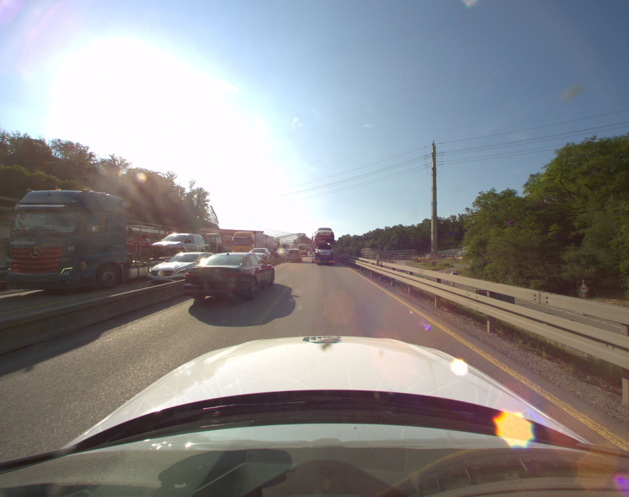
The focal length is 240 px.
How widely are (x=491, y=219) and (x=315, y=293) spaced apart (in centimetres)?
6553

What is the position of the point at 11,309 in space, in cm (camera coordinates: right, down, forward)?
(-820, 163, 627)

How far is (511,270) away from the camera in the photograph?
135 feet

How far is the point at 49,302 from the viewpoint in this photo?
7029mm

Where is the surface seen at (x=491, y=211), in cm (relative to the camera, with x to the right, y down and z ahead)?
(4174, -838, 5696)

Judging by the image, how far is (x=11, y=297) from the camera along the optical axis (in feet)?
25.9

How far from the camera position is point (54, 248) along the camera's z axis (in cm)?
811

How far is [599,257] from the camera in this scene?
3100 centimetres

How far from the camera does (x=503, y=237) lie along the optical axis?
4210 centimetres

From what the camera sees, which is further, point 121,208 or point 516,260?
point 516,260

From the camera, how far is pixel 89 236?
8578 mm

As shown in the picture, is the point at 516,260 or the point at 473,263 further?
the point at 473,263

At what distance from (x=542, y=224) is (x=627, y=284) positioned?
21.2 metres

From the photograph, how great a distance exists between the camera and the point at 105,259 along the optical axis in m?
9.19

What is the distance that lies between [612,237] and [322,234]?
38.8m

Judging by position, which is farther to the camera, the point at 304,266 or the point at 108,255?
the point at 304,266

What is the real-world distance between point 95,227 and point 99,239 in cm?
59

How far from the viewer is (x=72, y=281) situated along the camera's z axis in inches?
319

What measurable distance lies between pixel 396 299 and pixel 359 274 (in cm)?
745

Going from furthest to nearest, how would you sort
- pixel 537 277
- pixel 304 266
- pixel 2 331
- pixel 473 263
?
pixel 473 263 → pixel 537 277 → pixel 304 266 → pixel 2 331

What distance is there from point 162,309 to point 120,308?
0.91 metres

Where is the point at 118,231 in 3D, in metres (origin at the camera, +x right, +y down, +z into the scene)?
(-8.35, -0.63, 9.80)

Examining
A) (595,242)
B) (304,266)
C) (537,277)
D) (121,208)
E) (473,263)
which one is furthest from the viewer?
(473,263)
